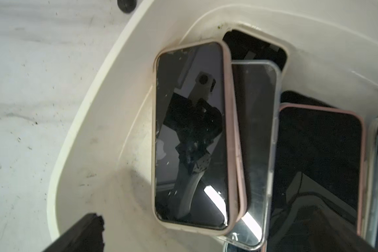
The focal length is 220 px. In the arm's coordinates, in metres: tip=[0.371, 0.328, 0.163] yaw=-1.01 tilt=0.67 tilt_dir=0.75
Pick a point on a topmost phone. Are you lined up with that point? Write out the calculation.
Topmost phone: pixel (190, 136)
Spot straight below the gripper: (223, 184)
Error right in the picture: about -0.031 m
Error up in the picture: about 0.039 m
Picture right, in the arm's axes = (cos(yaw), sin(yaw)) = (cos(-1.01), sin(-1.01)) = (0.532, -0.847)
Picture up, in the arm's axes = (-sin(yaw), cos(yaw)) = (0.847, 0.532)
Move = error right * picture right + error up * picture up = -0.031 * (0.532, -0.847) + 0.039 * (0.847, 0.532) = (0.017, 0.047) m
Target = tip + move = (0.371, 0.328) + (0.017, 0.047) = (0.388, 0.375) m
Length of the move = sqrt(0.017^2 + 0.047^2) = 0.050 m
Lined up (within 0.02 m)? 0.050 >= 0.02, so no
